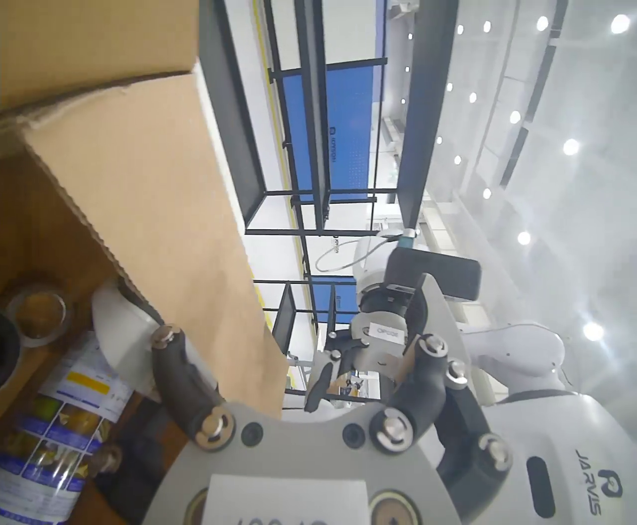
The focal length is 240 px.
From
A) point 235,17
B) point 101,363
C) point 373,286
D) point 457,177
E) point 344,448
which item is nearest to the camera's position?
point 344,448

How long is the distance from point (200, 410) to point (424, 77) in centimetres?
90.4

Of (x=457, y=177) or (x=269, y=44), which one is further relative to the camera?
(x=457, y=177)

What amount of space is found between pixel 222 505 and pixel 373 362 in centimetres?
21.2

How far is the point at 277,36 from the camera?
6.869 feet

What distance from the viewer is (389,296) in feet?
0.90

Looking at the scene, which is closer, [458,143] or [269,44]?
[269,44]

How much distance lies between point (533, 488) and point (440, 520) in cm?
41.4

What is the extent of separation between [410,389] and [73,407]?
0.21 meters

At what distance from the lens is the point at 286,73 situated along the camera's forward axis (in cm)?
229.5

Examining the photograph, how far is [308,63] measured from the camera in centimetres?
58.5

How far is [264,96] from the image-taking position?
2.34m

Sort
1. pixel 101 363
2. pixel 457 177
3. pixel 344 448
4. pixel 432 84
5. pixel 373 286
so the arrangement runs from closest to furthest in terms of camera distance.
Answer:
pixel 344 448 → pixel 101 363 → pixel 373 286 → pixel 432 84 → pixel 457 177

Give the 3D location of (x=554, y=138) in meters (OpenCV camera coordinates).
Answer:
(3.475, -1.779, 2.999)

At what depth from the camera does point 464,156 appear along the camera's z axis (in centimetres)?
473.8

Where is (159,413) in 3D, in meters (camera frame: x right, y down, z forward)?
(-0.051, 0.052, 0.081)

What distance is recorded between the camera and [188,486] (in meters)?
0.05

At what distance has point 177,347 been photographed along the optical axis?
0.243ft

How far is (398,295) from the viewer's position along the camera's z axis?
266 mm

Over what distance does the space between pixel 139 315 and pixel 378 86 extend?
2.97 meters

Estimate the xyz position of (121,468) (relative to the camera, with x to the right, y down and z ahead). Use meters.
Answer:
(-0.052, 0.058, 0.062)

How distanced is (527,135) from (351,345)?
17.015 ft

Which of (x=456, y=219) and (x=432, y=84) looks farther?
(x=456, y=219)
